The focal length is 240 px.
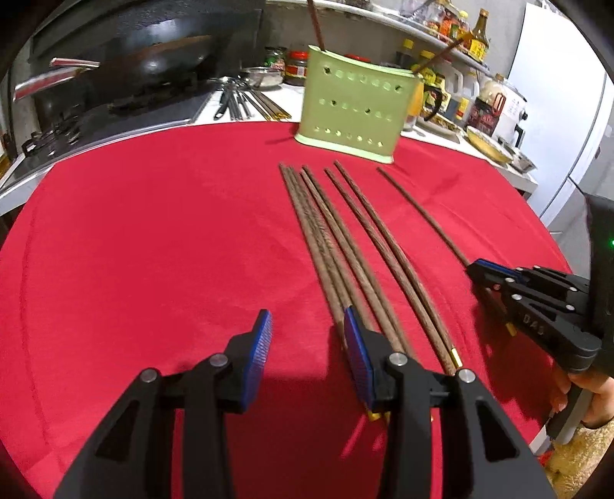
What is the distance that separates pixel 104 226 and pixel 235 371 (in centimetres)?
20.2

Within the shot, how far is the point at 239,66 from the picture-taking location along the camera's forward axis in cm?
52.1

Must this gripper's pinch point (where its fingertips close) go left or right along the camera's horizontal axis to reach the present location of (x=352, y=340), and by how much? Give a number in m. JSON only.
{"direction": "right", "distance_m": 0.020}

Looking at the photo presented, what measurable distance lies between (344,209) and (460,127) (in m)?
0.854

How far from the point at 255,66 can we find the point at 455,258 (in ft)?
2.401

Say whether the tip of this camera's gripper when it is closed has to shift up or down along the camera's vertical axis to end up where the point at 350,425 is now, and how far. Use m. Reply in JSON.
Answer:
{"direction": "down", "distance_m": 0.058}

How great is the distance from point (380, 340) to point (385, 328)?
63mm

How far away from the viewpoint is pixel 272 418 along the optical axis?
105 mm

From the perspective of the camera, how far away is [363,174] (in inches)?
10.30

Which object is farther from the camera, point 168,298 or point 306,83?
point 306,83

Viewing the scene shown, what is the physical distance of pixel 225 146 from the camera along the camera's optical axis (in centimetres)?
26.2

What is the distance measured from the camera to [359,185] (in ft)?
0.802

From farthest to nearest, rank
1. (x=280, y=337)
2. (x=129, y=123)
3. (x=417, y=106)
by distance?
(x=417, y=106), (x=129, y=123), (x=280, y=337)

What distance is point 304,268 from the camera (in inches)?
6.62

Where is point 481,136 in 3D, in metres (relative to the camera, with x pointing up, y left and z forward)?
(0.385, -0.552, 0.516)

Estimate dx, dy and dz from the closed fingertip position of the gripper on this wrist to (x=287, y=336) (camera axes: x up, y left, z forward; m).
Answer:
(-0.011, 0.011, 0.006)

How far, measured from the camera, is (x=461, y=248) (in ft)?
0.692

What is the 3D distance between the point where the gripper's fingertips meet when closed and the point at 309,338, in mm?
15

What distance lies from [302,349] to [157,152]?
0.964 ft

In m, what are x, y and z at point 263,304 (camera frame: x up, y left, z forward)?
(-0.029, 0.027, 0.146)

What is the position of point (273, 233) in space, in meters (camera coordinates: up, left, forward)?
(0.020, 0.026, 0.184)

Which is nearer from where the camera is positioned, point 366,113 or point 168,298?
point 168,298

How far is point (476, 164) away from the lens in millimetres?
395

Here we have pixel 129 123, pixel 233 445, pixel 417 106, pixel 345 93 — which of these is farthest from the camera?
pixel 417 106

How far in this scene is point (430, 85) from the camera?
32.8 centimetres

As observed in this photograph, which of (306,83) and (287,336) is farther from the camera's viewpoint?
(306,83)

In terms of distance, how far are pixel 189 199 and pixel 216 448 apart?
204 millimetres
